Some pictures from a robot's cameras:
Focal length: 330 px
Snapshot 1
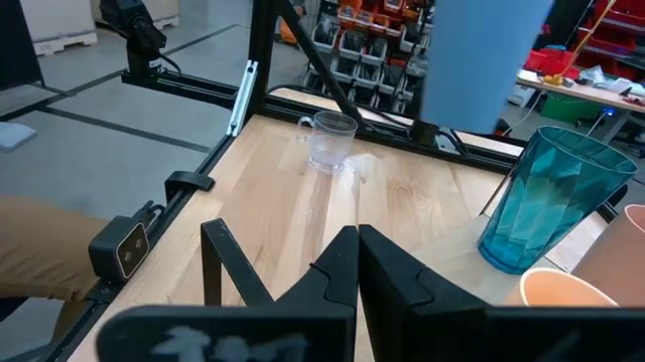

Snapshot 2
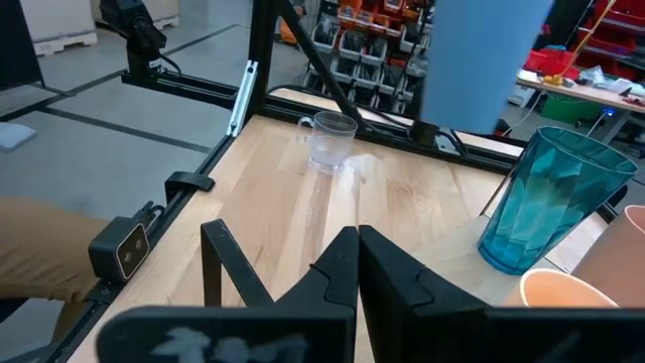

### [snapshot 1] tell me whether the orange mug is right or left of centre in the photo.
right

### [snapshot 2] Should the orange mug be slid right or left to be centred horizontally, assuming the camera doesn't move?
left

